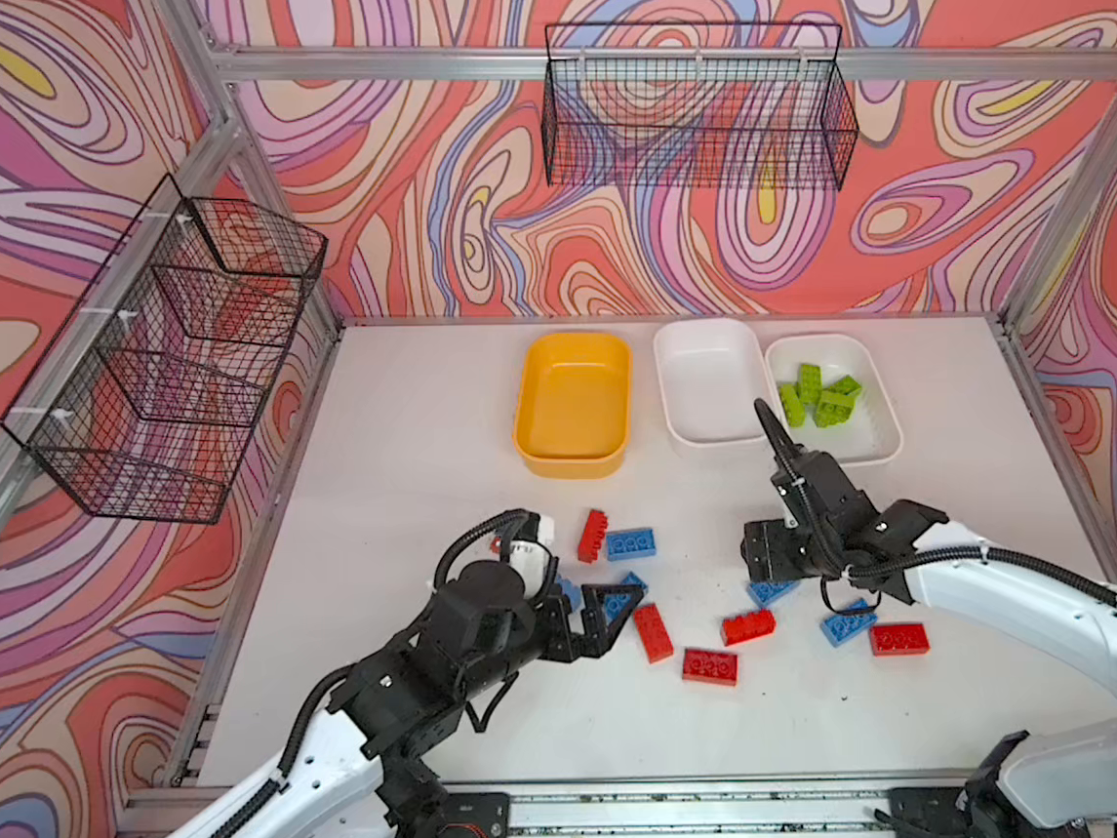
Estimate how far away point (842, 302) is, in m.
1.268
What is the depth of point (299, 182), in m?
1.069
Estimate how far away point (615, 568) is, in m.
0.946
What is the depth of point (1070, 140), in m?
1.046
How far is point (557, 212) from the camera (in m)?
1.133
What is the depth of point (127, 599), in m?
0.782
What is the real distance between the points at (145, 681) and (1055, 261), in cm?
140.0
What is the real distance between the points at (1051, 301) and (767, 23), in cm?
66.6
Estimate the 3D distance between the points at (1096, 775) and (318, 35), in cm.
112.9
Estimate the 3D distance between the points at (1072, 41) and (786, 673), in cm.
89.0
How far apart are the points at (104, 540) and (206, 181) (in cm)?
42.8
